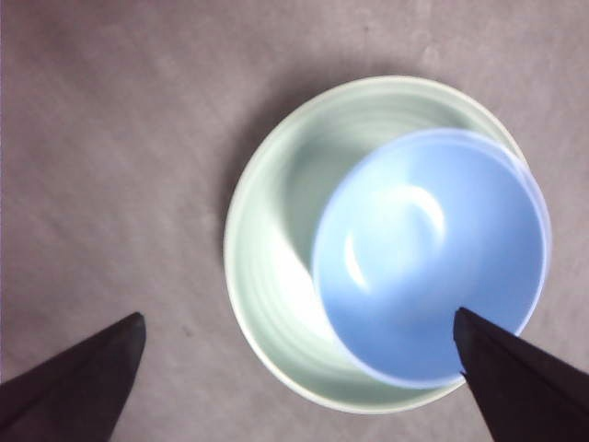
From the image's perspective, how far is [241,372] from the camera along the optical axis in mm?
269

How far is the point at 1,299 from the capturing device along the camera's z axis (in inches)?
9.32

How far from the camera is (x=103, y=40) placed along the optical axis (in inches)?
8.98

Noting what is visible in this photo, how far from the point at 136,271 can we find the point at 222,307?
0.181 feet

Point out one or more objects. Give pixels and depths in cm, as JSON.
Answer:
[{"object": "bowl", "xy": [428, 250], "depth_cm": 27.5}]

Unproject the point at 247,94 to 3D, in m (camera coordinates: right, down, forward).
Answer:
(-0.032, -0.075, 0.247)

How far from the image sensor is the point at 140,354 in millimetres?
121

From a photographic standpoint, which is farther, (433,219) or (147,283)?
(433,219)

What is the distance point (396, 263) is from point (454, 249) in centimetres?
3.8

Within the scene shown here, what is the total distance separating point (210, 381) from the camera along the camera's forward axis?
0.266 metres

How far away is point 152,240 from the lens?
9.76 inches

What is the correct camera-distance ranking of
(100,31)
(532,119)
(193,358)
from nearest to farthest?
(100,31), (193,358), (532,119)

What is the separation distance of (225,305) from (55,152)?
13.0cm

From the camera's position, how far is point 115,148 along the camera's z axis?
9.34 inches

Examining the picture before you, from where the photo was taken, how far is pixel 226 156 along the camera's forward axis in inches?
9.83

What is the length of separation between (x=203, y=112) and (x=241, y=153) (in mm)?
31

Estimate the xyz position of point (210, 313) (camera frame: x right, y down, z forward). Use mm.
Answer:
(-57, 57, 260)

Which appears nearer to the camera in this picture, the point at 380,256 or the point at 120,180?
the point at 120,180
